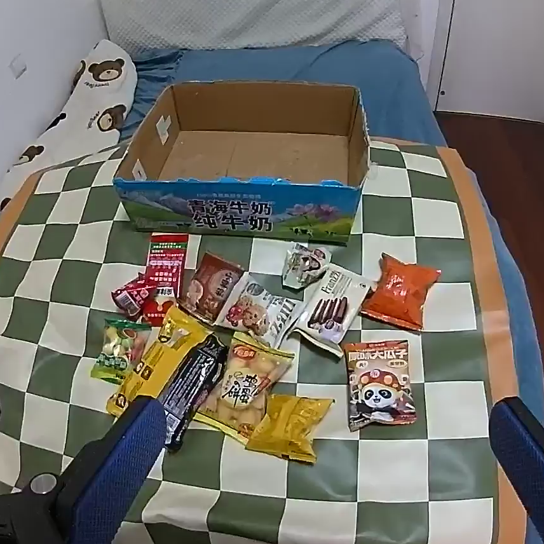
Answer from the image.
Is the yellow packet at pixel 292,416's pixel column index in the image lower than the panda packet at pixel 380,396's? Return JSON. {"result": "yes"}
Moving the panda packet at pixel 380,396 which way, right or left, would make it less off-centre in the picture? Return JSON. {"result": "left"}
